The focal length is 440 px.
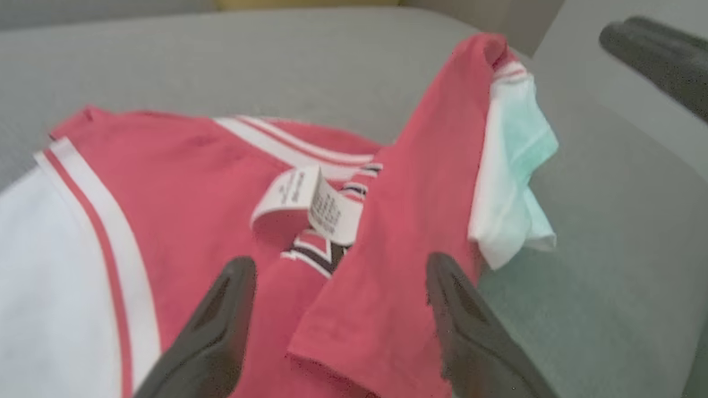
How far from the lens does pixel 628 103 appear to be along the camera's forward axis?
81.5 cm

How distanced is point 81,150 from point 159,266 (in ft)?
0.260

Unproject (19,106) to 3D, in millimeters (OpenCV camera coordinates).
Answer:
(-187, -52, 236)

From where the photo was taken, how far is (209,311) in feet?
0.283

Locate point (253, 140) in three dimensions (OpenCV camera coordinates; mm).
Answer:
(-50, -29, 220)

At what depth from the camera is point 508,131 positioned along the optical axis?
25.7 cm

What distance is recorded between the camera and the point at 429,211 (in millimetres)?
205

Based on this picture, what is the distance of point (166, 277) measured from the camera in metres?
0.165

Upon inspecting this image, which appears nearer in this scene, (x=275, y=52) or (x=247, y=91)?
(x=247, y=91)

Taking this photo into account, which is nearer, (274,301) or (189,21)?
(274,301)

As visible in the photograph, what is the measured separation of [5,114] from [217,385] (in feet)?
0.775

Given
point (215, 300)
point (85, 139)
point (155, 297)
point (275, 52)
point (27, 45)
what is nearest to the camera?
point (215, 300)

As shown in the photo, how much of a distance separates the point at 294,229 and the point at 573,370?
0.178 m

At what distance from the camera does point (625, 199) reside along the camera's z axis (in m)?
0.392

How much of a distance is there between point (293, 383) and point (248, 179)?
3.74 inches

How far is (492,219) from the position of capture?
0.212m

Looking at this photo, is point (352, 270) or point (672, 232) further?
point (672, 232)

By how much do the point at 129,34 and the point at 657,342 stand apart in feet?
1.439

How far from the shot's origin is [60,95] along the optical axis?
253mm

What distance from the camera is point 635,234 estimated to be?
0.355 meters

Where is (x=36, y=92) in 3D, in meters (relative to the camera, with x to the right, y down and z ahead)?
(-0.186, -0.063, 0.250)

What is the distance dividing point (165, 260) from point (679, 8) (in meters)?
0.889

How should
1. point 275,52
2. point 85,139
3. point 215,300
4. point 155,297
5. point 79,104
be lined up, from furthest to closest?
point 275,52
point 79,104
point 85,139
point 155,297
point 215,300
